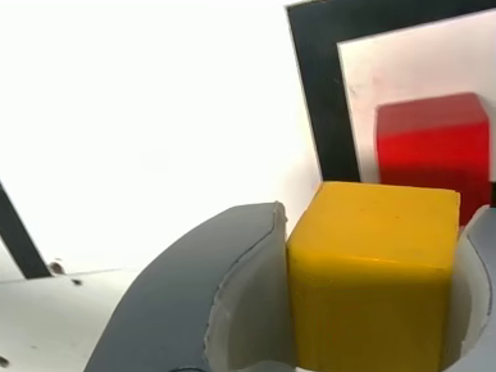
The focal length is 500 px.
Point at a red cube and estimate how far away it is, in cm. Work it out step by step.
Position in the image: (433, 148)
Endpoints: (377, 158), (490, 158)
Apparent span = 490 − 377 = 113 px
True span ≈ 3.9 cm
Depth = focal length × true span / apparent span = 500 × 3.9 / 113 = 17.3 cm
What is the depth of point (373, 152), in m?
0.224
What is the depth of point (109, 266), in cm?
28.4
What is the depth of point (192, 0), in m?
0.204
